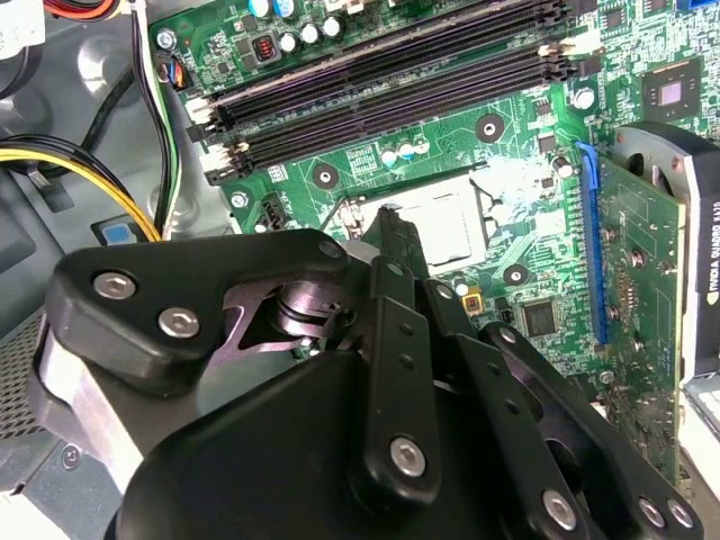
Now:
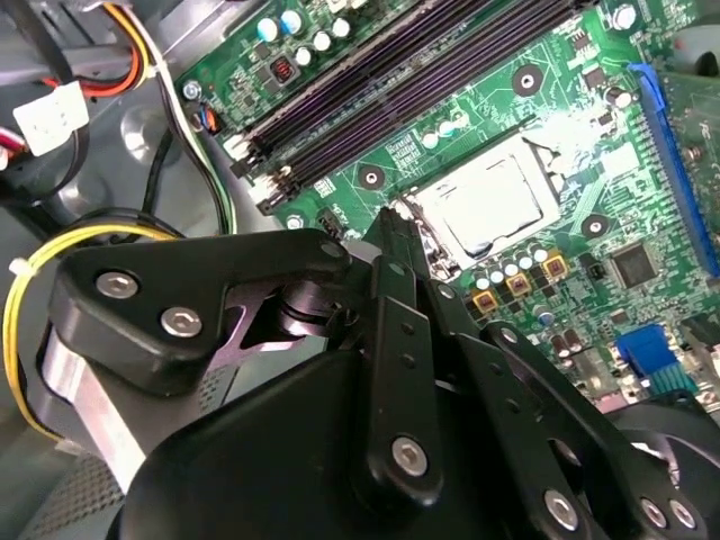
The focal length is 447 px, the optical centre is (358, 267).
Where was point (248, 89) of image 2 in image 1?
[225, 56]
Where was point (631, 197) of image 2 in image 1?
[552, 257]
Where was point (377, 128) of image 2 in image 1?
[342, 132]
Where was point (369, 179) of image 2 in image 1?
[323, 177]
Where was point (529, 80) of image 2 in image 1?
[491, 128]
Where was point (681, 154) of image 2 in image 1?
[600, 232]
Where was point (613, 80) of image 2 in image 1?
[562, 150]
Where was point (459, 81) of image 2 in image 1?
[429, 111]
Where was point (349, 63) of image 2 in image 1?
[331, 64]
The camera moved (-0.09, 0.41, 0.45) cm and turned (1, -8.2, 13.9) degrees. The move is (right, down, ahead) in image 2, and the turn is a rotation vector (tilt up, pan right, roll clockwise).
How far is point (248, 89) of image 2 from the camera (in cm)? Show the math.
Same point in image 1: (225, 56)
Lens distortion: small
Without the rotation = (225, 56) rotated by (-1, 8.2, -13.9) degrees = (249, 102)
Shift in y = 102 − 89 = 13 px
Pixels from centre = 102 − 267 = -165 px
Depth = (focal length × move down − pixels from centre × move ahead) / shift = (447 × 0.41 − (-165) × 0.45) / 13 = (183.27 − (-74.25)) / 13 = 257.52 / 13 = 19.8 cm
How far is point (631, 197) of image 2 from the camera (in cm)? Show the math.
Same point in image 1: (552, 257)
Lens distortion: small
Without the rotation = (552, 257) rotated by (-1, 8.2, -13.9) degrees = (625, 206)
Shift in y = 206 − 197 = 9 px, too small to triangulate
Depth ≈ 19.9 cm
